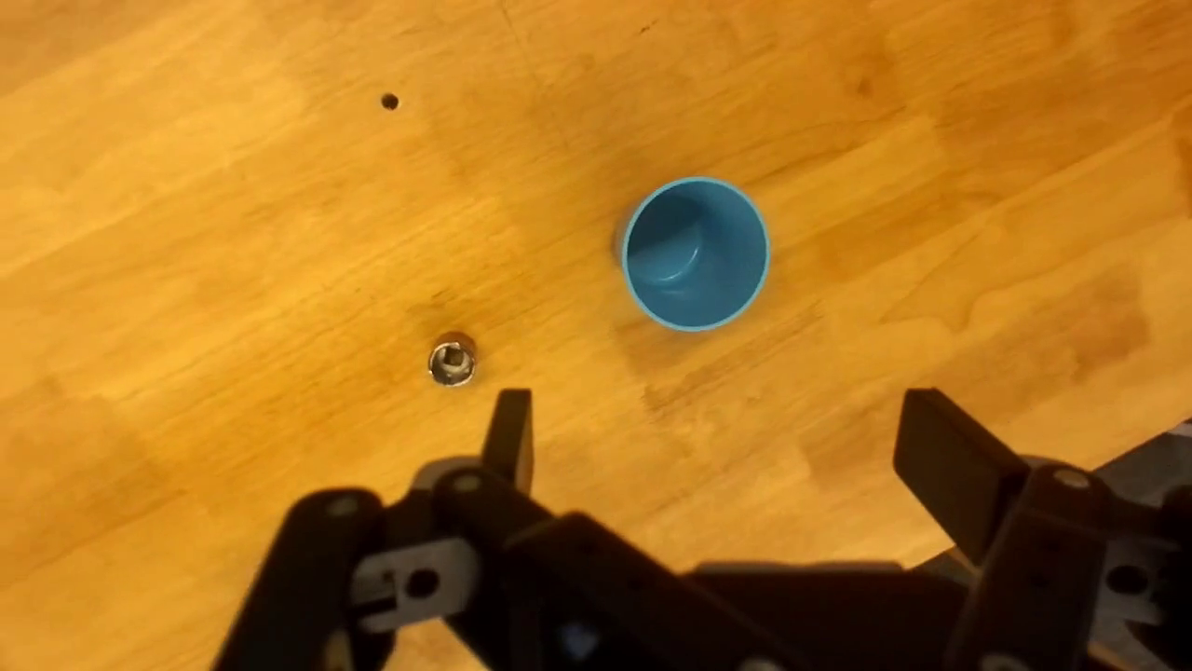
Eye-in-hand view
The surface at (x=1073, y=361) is 0.0 cm above the table.
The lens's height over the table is 40.6 cm.
